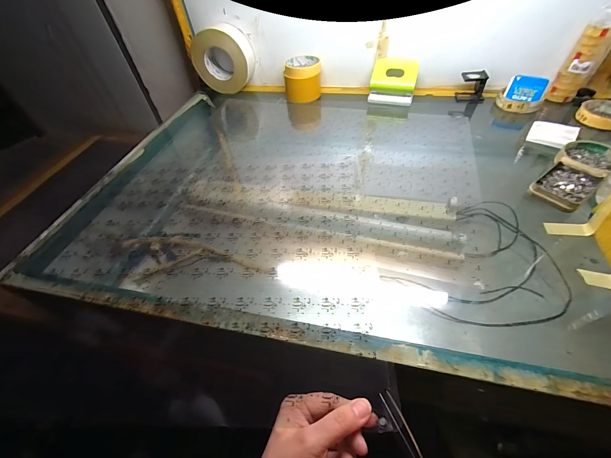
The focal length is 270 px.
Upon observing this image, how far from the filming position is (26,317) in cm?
59.7

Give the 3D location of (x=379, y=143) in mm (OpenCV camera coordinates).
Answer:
(142, -165, 511)

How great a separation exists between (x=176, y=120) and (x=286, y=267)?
1.743 ft

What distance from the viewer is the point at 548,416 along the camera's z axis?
0.79 m

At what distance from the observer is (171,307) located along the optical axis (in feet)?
1.04

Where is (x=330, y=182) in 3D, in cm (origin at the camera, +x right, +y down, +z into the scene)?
(4.2, -7.8, 44.5)

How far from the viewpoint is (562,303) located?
460mm

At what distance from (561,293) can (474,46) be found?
0.57 metres

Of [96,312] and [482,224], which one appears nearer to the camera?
[482,224]

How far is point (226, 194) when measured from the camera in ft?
1.46

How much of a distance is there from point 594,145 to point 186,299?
68.2 centimetres

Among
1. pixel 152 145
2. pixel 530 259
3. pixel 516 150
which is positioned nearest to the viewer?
pixel 530 259

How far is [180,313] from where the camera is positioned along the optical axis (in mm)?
310

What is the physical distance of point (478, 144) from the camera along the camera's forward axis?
27.45 inches

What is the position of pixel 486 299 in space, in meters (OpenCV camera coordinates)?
(0.322, 0.126, 0.472)

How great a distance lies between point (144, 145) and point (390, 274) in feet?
1.87

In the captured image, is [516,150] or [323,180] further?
[516,150]

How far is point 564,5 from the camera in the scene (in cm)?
52.1

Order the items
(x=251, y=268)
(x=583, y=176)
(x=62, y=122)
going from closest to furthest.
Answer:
(x=251, y=268) < (x=583, y=176) < (x=62, y=122)

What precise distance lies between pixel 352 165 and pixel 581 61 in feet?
1.69

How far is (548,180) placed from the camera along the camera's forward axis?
0.40 meters

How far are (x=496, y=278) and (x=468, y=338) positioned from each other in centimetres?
14.2

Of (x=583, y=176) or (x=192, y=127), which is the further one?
(x=192, y=127)
